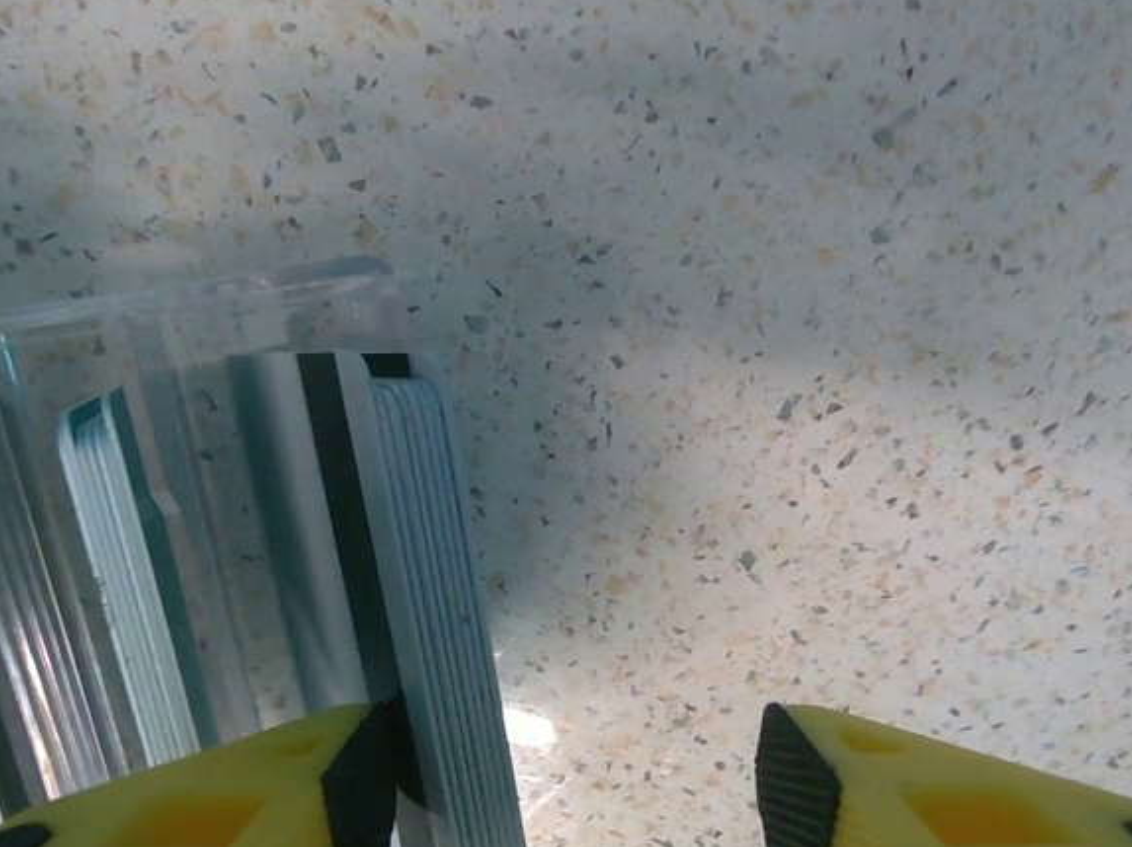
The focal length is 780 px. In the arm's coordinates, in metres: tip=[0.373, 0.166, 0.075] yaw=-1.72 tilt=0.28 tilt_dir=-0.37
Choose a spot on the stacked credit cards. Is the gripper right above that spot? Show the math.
Stacked credit cards: at (433, 605)
Where the gripper would land: (557, 568)
Gap right in the picture: about -0.016 m
Gap up in the picture: about 0.020 m, after correcting for the viewing angle (in raw pixels, the point is below the landing spot)
Picture right, in the arm's axes = (cos(yaw), sin(yaw)) = (cos(-1.72), sin(-1.72)) = (-0.149, -0.989)
Picture up, in the arm's axes = (-sin(yaw), cos(yaw)) = (0.989, -0.149)
Move = gap right * picture right + gap up * picture up = -0.016 * (-0.149, -0.989) + 0.020 * (0.989, -0.149) = (0.022, 0.013) m
New position = tip + move = (0.373, 0.166) + (0.022, 0.013) = (0.395, 0.179) m
Distance to move = sqrt(0.022^2 + 0.013^2) = 0.026 m
Lined up (within 0.02 m)? 0.026 >= 0.02, so no
